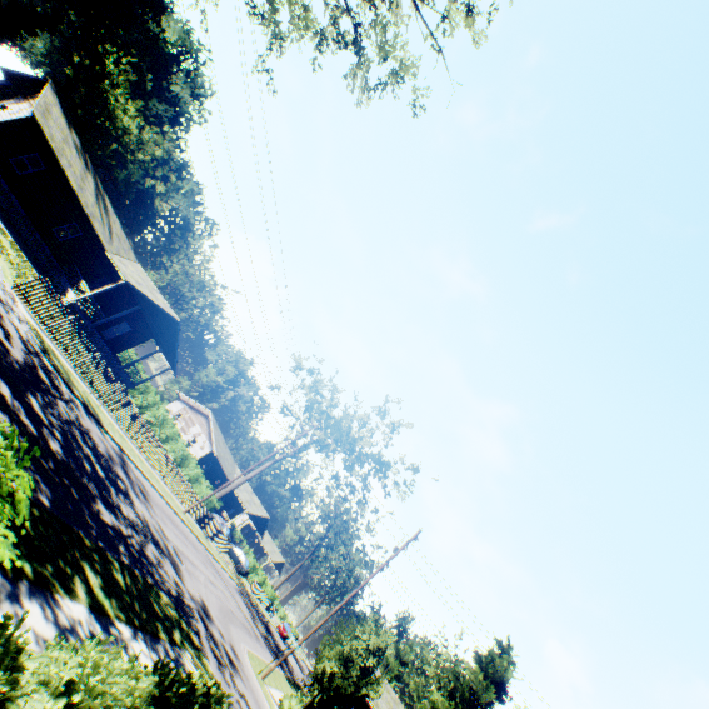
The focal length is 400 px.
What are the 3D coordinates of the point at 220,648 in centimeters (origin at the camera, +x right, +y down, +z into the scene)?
(-544, 1193, 1695)

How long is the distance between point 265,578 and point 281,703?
46.9 m

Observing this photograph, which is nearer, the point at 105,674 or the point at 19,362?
the point at 105,674

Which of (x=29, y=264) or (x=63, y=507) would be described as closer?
(x=63, y=507)

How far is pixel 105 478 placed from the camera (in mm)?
14417

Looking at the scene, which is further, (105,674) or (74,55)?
(74,55)

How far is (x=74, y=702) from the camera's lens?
15.5ft

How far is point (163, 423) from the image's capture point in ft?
135

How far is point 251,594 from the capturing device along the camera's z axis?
51.4 m

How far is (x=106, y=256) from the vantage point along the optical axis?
1297 inches

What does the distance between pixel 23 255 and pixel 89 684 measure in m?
27.4

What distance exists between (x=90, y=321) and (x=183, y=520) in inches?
629

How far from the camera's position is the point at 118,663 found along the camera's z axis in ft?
17.3

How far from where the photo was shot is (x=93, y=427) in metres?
17.2

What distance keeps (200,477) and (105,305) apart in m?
17.4

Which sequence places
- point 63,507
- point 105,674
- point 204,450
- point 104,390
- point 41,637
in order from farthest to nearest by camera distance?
point 204,450, point 104,390, point 63,507, point 41,637, point 105,674

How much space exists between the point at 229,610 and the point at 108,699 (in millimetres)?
23740

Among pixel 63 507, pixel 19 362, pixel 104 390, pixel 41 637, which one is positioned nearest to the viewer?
pixel 41 637

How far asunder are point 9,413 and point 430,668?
2833 inches

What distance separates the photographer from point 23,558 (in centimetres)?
646

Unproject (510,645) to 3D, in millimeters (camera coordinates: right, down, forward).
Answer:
(17044, 31612, 44305)

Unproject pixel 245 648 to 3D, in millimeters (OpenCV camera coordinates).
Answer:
(-5952, 16071, 22786)

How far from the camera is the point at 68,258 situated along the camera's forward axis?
31290 millimetres
